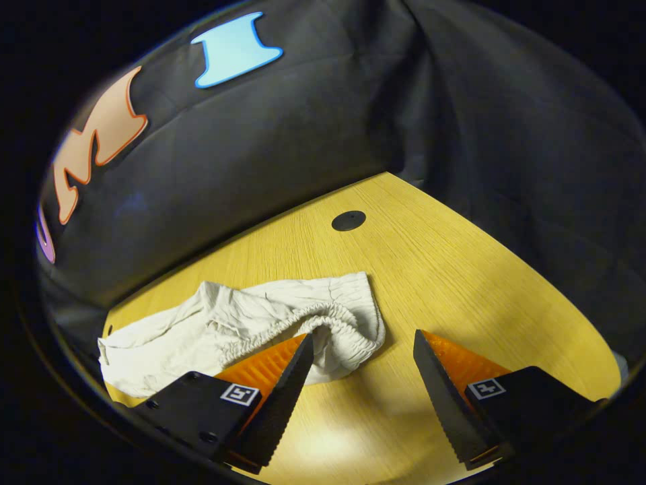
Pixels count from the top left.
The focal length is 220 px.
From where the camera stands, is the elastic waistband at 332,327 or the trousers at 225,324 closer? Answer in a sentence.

Comparing how far the elastic waistband at 332,327 and the trousers at 225,324 are from the camera, the nearer is the elastic waistband.

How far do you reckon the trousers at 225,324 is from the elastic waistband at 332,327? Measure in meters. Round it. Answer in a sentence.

The trousers at 225,324 and the elastic waistband at 332,327 sit about 0.14 m from each other.

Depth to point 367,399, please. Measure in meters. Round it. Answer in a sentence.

The distance between the lens and point 367,399 is 0.13 m.

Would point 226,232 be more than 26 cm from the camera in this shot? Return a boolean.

True

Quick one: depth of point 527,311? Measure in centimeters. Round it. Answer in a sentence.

Along the camera's viewing axis, point 527,311 is 13 cm out.

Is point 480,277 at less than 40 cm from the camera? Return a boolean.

True

